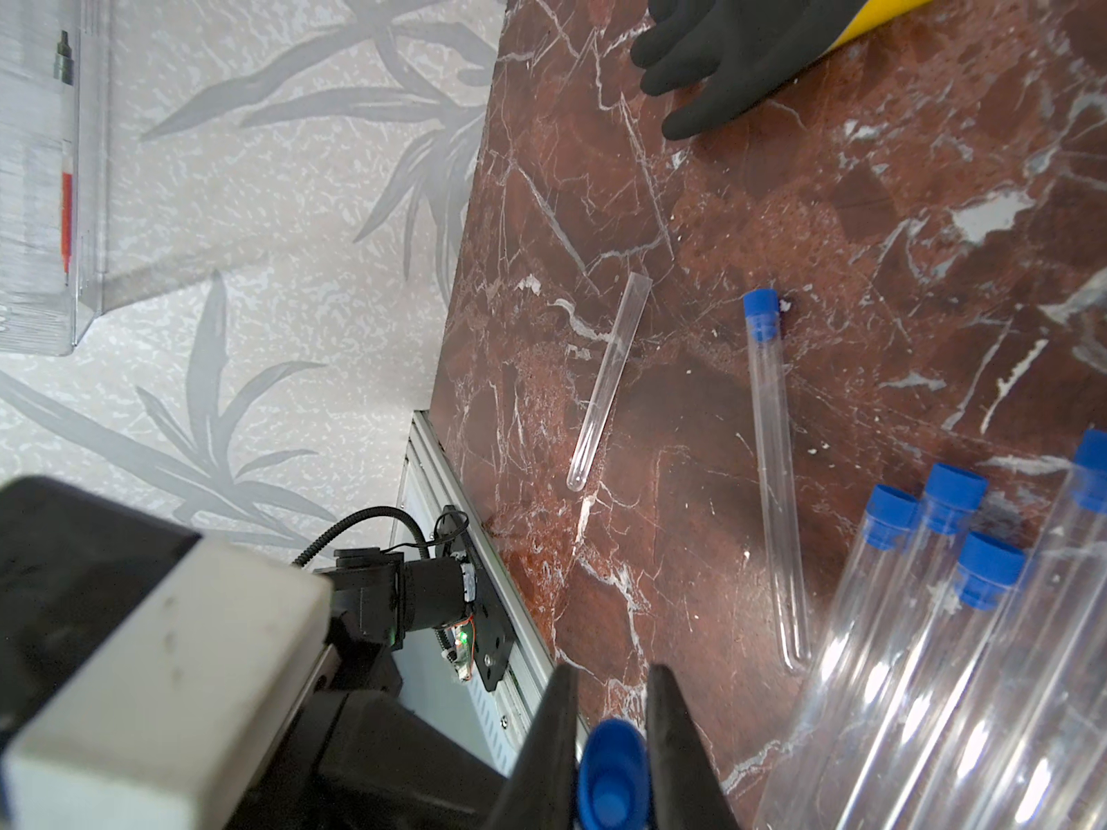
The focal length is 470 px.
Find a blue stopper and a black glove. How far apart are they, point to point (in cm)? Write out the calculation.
Blue stopper: at (893, 508), depth ~ 16.8 cm
Black glove: at (741, 41), depth ~ 21.6 cm
Offset across the image ~ 19.7 cm
Depth offset = 21.6 - 16.8 = 4.8 cm
Total distance = sqrt(offset across the image**2 + depth offset**2) = sqrt(19.7**2 + 4.8**2) = 20.3 cm
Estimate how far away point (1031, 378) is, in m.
0.149
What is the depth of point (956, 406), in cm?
16.5
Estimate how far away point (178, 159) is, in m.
0.478
